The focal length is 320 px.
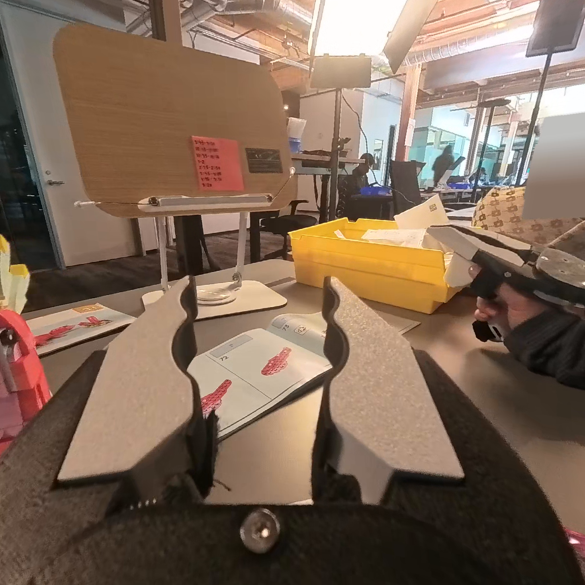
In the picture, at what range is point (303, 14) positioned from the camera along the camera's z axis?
4.064 m

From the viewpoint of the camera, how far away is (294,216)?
125.02 inches

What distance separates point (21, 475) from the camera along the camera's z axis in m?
0.054

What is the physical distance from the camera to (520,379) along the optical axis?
34.8 centimetres

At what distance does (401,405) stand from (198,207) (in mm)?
443

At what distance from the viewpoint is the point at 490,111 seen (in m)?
5.209

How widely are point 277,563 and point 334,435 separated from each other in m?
0.030

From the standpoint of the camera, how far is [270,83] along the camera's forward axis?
56.9 cm

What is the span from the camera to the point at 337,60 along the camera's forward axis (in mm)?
962

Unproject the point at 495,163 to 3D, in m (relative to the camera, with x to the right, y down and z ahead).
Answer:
(3.063, -1.963, 5.409)

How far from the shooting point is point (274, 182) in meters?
0.565

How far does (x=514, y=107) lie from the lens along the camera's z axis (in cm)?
549.2

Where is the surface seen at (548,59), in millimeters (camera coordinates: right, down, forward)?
(1531, -1410, 2215)

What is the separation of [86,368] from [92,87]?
462 mm

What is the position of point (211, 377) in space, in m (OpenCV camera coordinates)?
(-0.086, 0.088, 0.318)
